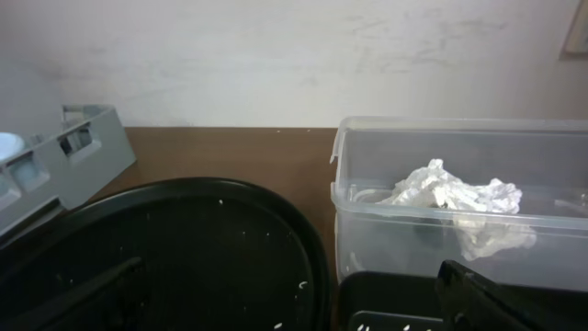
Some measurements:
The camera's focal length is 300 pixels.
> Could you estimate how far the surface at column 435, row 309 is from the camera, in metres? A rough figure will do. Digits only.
0.25
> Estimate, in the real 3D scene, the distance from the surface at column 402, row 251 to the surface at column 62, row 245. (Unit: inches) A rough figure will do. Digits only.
15
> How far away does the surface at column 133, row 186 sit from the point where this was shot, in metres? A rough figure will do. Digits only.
0.47
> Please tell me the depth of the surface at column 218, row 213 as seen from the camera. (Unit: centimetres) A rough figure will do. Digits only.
39
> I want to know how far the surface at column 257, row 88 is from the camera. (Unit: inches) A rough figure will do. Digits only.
24
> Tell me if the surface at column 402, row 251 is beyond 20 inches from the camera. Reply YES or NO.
NO
